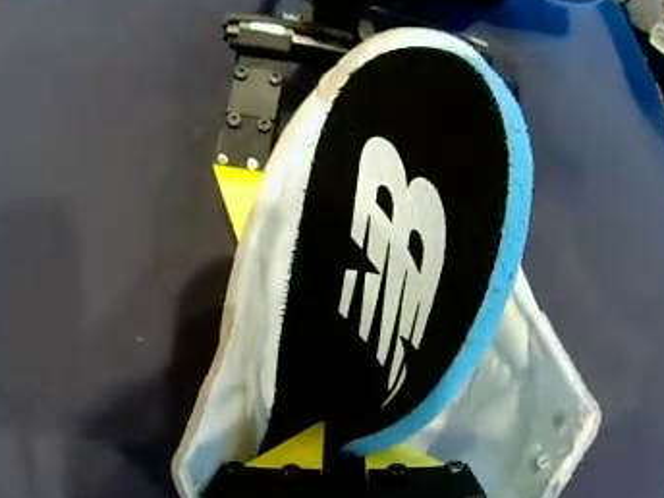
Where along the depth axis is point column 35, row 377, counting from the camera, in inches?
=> 6.1
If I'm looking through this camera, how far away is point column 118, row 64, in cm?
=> 20.6
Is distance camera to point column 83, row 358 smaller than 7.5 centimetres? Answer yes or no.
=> No.
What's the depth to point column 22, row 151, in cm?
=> 18.1
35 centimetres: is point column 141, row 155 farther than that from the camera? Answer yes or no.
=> No.
